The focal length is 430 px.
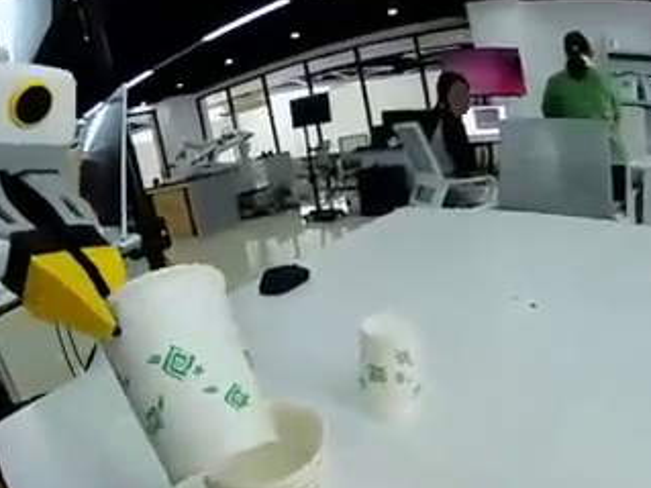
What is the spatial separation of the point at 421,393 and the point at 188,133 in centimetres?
592.3

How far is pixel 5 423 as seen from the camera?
0.425 metres

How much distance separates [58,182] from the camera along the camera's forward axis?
0.726 ft

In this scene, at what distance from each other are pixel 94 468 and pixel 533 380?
45.8 cm

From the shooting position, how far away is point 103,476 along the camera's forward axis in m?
0.325

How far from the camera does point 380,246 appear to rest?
3.106 ft

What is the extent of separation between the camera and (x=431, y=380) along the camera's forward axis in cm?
42.8

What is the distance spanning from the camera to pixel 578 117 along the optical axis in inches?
77.06

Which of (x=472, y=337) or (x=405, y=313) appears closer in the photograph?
(x=472, y=337)

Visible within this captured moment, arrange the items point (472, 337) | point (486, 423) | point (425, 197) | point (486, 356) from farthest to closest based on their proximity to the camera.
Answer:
point (425, 197)
point (472, 337)
point (486, 356)
point (486, 423)

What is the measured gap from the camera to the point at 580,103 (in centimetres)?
194.0

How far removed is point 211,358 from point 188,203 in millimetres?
4949

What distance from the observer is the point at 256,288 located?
30.98 inches

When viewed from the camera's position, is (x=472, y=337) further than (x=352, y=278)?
No

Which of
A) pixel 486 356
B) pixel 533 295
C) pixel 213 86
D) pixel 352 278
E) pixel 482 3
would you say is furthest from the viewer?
pixel 213 86

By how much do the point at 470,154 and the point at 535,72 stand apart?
8.933 feet

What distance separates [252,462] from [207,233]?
5064mm

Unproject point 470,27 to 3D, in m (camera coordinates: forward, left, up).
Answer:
(4.403, -1.752, 2.567)

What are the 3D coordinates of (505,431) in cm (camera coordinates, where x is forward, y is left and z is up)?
(33.2, -16.5, -15.7)

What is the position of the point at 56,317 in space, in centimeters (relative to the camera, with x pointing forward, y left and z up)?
(15.7, 11.5, -2.9)

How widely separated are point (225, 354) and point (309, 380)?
1.011ft

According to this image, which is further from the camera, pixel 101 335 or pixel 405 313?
pixel 405 313

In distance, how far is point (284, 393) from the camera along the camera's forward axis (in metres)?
0.441
